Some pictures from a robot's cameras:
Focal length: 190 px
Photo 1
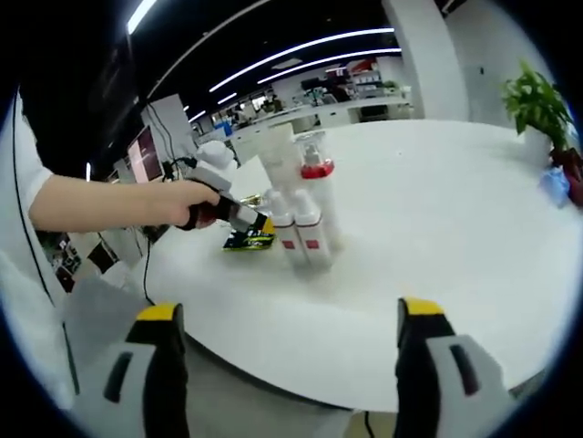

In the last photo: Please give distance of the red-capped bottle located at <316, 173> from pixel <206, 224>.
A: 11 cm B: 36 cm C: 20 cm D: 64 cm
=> C
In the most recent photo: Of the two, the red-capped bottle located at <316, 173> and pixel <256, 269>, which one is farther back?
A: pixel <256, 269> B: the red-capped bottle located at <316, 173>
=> A
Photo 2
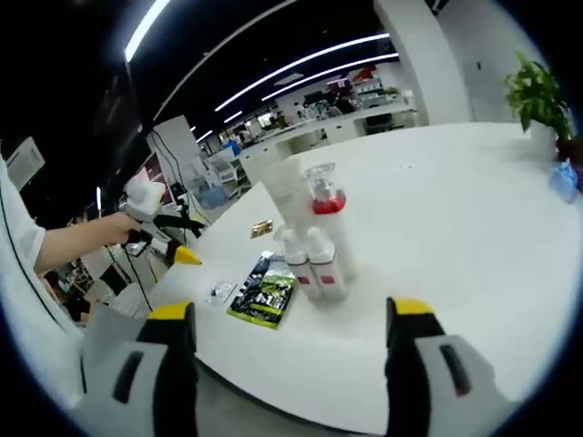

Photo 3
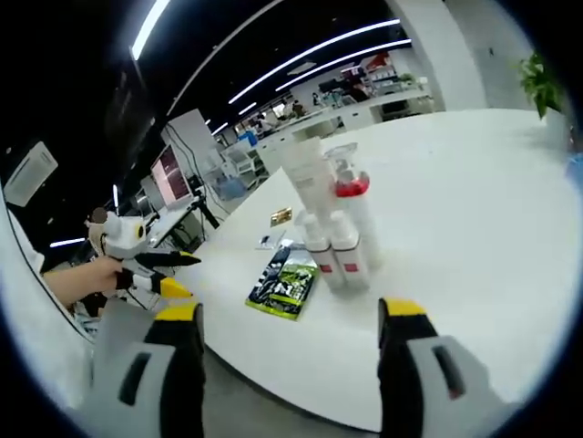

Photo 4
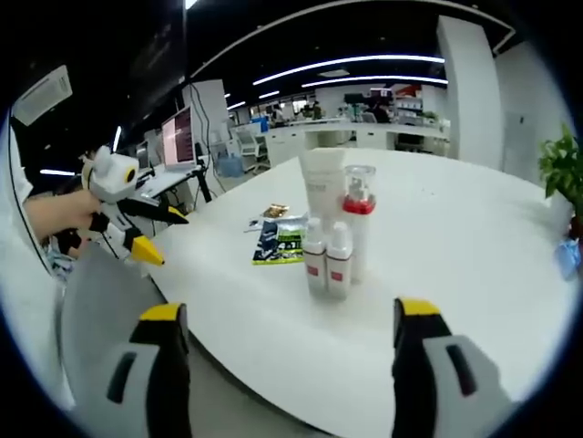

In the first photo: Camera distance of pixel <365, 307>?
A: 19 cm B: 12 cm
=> A
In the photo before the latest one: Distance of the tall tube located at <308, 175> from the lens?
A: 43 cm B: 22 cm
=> B
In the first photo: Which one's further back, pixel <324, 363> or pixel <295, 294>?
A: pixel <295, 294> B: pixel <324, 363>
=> A
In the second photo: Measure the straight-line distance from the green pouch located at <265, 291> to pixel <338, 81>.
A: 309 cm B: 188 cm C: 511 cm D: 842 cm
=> C
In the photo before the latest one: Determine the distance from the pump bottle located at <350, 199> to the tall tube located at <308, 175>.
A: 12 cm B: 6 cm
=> B
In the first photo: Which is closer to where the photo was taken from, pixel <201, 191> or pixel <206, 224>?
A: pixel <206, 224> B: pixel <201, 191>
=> B
